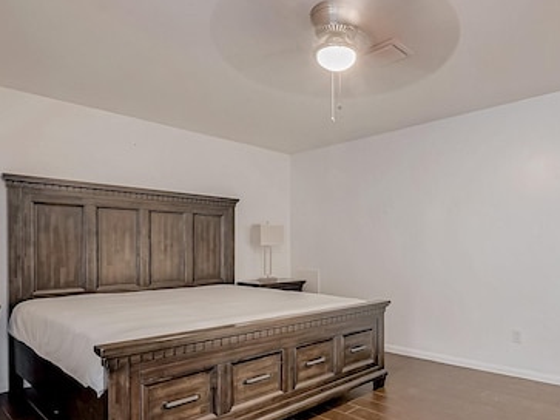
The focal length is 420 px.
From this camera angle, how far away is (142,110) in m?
4.41

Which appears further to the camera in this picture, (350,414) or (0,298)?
(0,298)

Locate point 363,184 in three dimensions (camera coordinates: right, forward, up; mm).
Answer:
(1043, 5020, 299)

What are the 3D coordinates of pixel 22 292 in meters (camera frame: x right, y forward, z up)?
(-2.10, 3.80, -0.71)

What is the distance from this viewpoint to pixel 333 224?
536cm

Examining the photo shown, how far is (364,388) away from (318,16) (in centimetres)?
280

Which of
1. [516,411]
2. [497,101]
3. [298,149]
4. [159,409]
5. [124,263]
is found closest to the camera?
[159,409]

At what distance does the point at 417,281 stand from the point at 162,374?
3014 mm

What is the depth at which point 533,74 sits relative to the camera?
10.1 ft

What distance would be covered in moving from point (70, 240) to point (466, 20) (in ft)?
12.1

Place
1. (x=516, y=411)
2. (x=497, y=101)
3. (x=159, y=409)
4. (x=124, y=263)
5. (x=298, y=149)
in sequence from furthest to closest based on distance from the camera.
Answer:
(x=298, y=149) → (x=124, y=263) → (x=497, y=101) → (x=516, y=411) → (x=159, y=409)

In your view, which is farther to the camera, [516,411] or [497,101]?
[497,101]

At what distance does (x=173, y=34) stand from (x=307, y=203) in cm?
324

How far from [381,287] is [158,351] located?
313 cm

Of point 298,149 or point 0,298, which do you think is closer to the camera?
point 0,298

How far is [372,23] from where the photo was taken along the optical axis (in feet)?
8.17

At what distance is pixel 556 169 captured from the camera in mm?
3349

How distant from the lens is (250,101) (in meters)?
3.99

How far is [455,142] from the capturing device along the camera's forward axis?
4.11 m

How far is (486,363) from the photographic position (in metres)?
3.65

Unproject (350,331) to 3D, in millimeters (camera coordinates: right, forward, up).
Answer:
(568, 3145, -957)

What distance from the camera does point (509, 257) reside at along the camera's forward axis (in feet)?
11.8

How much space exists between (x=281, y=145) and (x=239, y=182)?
733 mm
